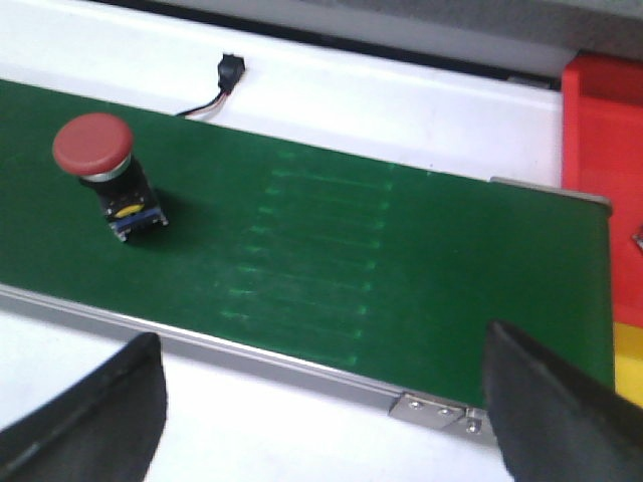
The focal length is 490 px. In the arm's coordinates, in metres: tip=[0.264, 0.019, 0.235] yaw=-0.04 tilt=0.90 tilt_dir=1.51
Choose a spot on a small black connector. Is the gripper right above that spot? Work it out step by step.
Small black connector: pixel (231, 67)
Spot straight below the gripper: (322, 466)
Gap right in the picture ≈ -0.078 m
Gap up in the picture ≈ 0.330 m
Picture right, in the arm's axes = (cos(yaw), sin(yaw)) = (cos(-0.04), sin(-0.04)) = (0.999, -0.040)
Picture up, in the arm's axes = (-sin(yaw), cos(yaw)) = (0.040, 0.999)
Move = gap right × picture right + gap up × picture up = -0.078 × (0.999, -0.040) + 0.330 × (0.040, 0.999) = (-0.065, 0.333) m
Goal = tip + move = (0.264, 0.019) + (-0.065, 0.333) = (0.199, 0.352) m
Distance to move = √((-0.065)² + 0.333²) = 0.339 m
Lined up (within 0.02 m)? 0.339 ≥ 0.02, so no
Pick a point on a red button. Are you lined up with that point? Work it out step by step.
Red button: pixel (94, 141)
Spot straight below the gripper: (322, 466)
Gap right in the picture ≈ -0.112 m
Gap up in the picture ≈ 0.134 m
Picture right, in the arm's axes = (cos(yaw), sin(yaw)) = (cos(-0.04), sin(-0.04)) = (0.999, -0.040)
Picture up, in the arm's axes = (-sin(yaw), cos(yaw)) = (0.040, 0.999)
Move = gap right × picture right + gap up × picture up = -0.112 × (0.999, -0.040) + 0.134 × (0.040, 0.999) = (-0.107, 0.138) m
Goal = tip + move = (0.264, 0.019) + (-0.107, 0.138) = (0.157, 0.157) m
Distance to move = √((-0.107)² + 0.138²) = 0.175 m
Lined up (within 0.02 m)? 0.175 ≥ 0.02, so no
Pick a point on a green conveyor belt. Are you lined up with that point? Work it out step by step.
Green conveyor belt: pixel (358, 265)
Spot straight below the gripper: (322, 466)
Gap right in the picture ≈ 0.022 m
Gap up in the picture ≈ 0.100 m
Picture right, in the arm's axes = (cos(yaw), sin(yaw)) = (cos(-0.04), sin(-0.04)) = (0.999, -0.040)
Picture up, in the arm's axes = (-sin(yaw), cos(yaw)) = (0.040, 0.999)
Move = gap right × picture right + gap up × picture up = 0.022 × (0.999, -0.040) + 0.100 × (0.040, 0.999) = (0.026, 0.099) m
Goal = tip + move = (0.264, 0.019) + (0.026, 0.099) = (0.290, 0.118) m
Distance to move = √(0.026² + 0.099²) = 0.102 m
Lined up (within 0.02 m)? 0.102 ≥ 0.02, so no
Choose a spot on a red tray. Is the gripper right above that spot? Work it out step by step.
Red tray: pixel (601, 85)
Spot straight below the gripper: (322, 466)
Gap right in the picture ≈ 0.252 m
Gap up in the picture ≈ 0.301 m
Picture right, in the arm's axes = (cos(yaw), sin(yaw)) = (cos(-0.04), sin(-0.04)) = (0.999, -0.040)
Picture up, in the arm's axes = (-sin(yaw), cos(yaw)) = (0.040, 0.999)
Move = gap right × picture right + gap up × picture up = 0.252 × (0.999, -0.040) + 0.301 × (0.040, 0.999) = (0.264, 0.291) m
Goal = tip + move = (0.264, 0.019) + (0.264, 0.291) = (0.528, 0.310) m
Distance to move = √(0.264² + 0.291²) = 0.393 m
Lined up (within 0.02 m)? 0.393 ≥ 0.02, so no
